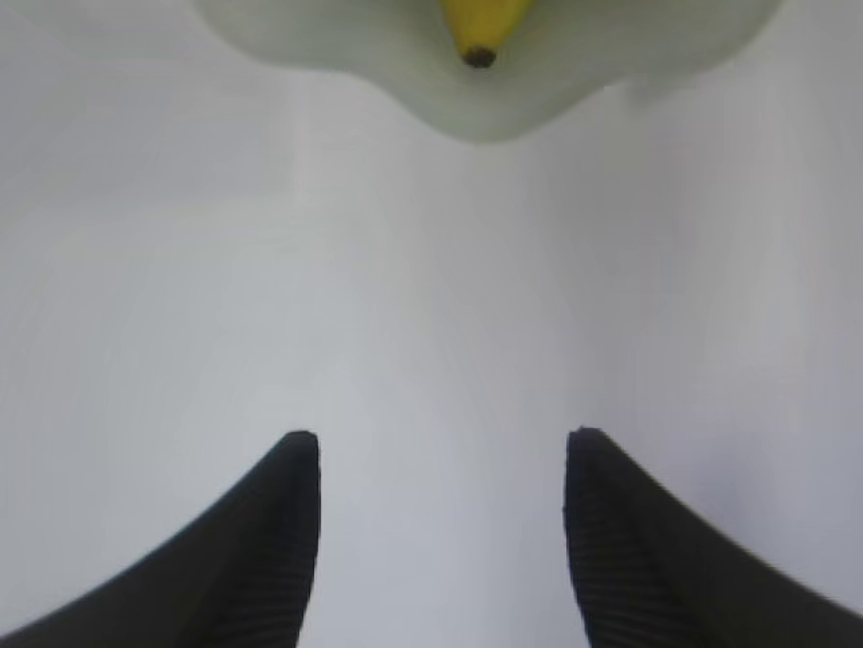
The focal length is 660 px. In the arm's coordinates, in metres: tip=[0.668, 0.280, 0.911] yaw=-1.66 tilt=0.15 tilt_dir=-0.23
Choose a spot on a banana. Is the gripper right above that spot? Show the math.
Banana: pixel (480, 23)
Going straight down, the gripper lands at: (433, 308)
Offset right in the picture ≈ 0.014 m
Offset up in the picture ≈ 0.096 m
Picture right, in the arm's axes = (cos(yaw), sin(yaw)) = (cos(-1.66), sin(-1.66)) = (-0.089, -0.996)
Picture up, in the arm's axes = (-sin(yaw), cos(yaw)) = (0.996, -0.089)
Move = offset right · picture right + offset up · picture up = 0.014 · (-0.089, -0.996) + 0.096 · (0.996, -0.089) = (0.094, -0.022) m
Target = tip + move = (0.668, 0.280) + (0.094, -0.022) = (0.762, 0.258) m
Length of the move = √(0.094² + (-0.022)²) = 0.097 m
Lined up (within 0.02 m)? 0.097 ≥ 0.02, so no
